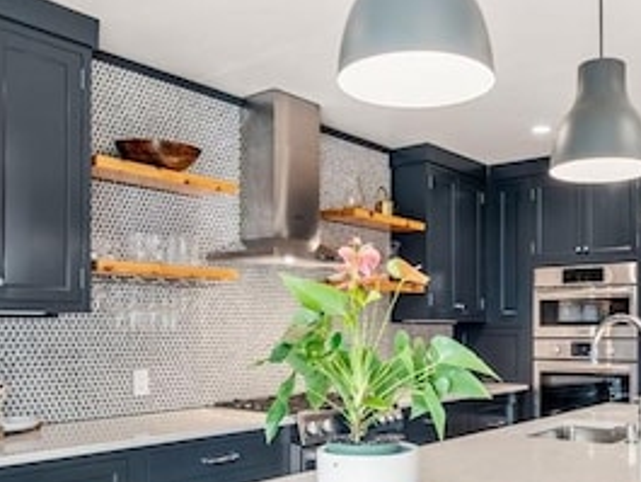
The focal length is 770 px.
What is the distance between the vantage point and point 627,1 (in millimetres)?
2764

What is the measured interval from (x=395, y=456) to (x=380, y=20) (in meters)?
0.85

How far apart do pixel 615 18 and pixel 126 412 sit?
263 cm

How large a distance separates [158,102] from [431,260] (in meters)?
2.04

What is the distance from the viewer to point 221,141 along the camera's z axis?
160 inches

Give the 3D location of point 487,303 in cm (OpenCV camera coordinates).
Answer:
(121, 46, 539)

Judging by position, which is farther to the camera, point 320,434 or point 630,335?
point 630,335

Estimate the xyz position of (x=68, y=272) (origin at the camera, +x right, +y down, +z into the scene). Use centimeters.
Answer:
(-93, 14, 306)

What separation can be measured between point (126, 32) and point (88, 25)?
0.18 metres

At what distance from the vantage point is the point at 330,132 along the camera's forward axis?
15.3 feet

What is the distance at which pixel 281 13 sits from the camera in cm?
305

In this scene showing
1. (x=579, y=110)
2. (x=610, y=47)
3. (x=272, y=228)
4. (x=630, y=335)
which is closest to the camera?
(x=579, y=110)

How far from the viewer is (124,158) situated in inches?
137

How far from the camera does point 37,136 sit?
301cm

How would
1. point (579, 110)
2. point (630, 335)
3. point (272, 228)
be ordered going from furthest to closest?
point (630, 335)
point (272, 228)
point (579, 110)

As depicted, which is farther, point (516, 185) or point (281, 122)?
point (516, 185)

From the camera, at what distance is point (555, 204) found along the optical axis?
5.15 m

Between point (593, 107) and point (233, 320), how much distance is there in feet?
7.33

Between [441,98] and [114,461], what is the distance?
169cm

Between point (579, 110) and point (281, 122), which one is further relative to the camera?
point (281, 122)

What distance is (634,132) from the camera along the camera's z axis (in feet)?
7.93

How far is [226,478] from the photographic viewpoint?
3.08 metres

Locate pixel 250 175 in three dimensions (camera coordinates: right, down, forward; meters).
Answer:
(-0.33, -0.31, 4.04)
